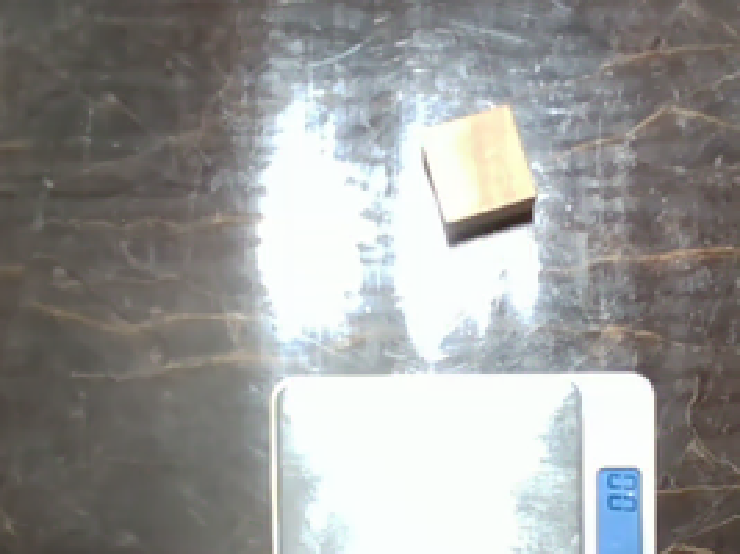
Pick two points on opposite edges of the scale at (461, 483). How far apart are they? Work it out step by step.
True size ≈ 12.6 cm
Edge pixels: (275, 535), (652, 531)
Apparent size = √((652 − 275)² + (535 − 531)²) = 377 px
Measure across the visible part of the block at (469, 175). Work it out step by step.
True size ≈ 2.9 cm
Edge pixels: (434, 186), (525, 159)
Apparent size = √((525 − 434)² + (186 − 159)²) = 95 px
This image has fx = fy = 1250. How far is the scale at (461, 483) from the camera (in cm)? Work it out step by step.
Distance from the camera = focal length × true size ÷ apparent size = 1250 × 12.6 ÷ 377 = 41.8 cm
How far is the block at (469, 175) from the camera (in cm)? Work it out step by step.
Distance from the camera = focal length × true size ÷ apparent size = 1250 × 2.9 ÷ 95 = 38.2 cm
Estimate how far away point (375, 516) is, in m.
0.419
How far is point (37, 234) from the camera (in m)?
0.422
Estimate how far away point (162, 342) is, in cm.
42.3
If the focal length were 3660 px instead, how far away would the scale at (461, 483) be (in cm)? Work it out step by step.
Distance from the camera = focal length × true size ÷ apparent size = 3660 × 12.6 ÷ 377 = 122.3 cm
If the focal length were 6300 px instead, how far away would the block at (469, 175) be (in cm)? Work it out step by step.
Distance from the camera = focal length × true size ÷ apparent size = 6300 × 2.9 ÷ 95 = 192.3 cm
